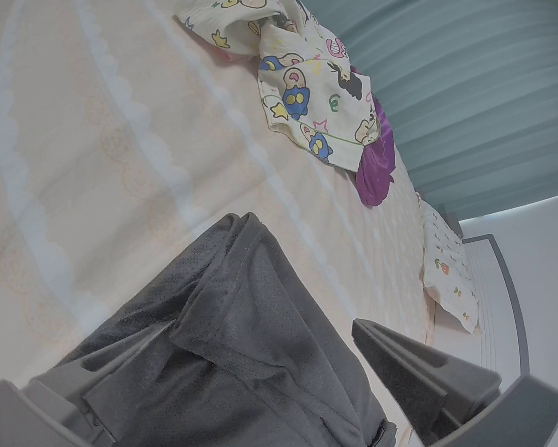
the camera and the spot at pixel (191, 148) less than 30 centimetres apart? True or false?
True

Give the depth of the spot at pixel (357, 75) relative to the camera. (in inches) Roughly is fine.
About 8 inches

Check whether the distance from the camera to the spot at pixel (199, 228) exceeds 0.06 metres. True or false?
True

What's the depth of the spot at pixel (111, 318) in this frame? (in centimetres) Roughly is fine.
About 6 centimetres

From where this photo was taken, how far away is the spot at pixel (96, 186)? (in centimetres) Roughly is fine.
About 7 centimetres

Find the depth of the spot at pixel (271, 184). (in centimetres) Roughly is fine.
About 16 centimetres

